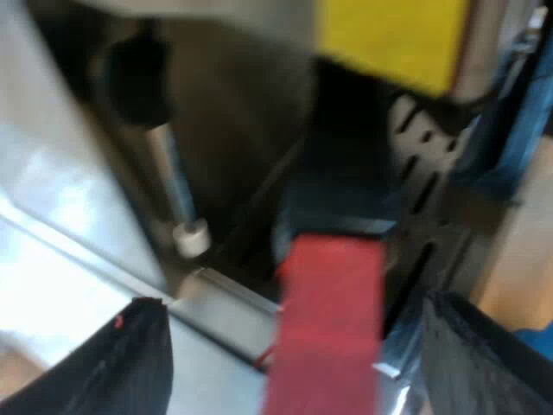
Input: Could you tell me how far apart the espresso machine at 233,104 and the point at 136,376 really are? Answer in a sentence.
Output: A string stretched from the espresso machine at 233,104 to the point at 136,376 would measure 164 millimetres.
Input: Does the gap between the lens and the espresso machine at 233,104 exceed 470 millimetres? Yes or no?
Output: no
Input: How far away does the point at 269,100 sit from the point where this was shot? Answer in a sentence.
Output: The distance between the lens and the point at 269,100 is 270 millimetres.
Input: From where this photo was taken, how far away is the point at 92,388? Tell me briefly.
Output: The depth of the point at 92,388 is 81 millimetres.
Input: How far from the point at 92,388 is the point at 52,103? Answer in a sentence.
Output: The vector from the point at 52,103 to the point at 92,388 has a length of 130 millimetres.
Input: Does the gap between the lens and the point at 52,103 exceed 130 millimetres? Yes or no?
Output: yes
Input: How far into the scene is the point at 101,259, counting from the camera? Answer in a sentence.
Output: Judging by eye, the point at 101,259 is 280 millimetres from the camera.
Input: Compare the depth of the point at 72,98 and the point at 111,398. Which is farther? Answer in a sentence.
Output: Of the point at 72,98 and the point at 111,398, the camera is farther from the point at 72,98.
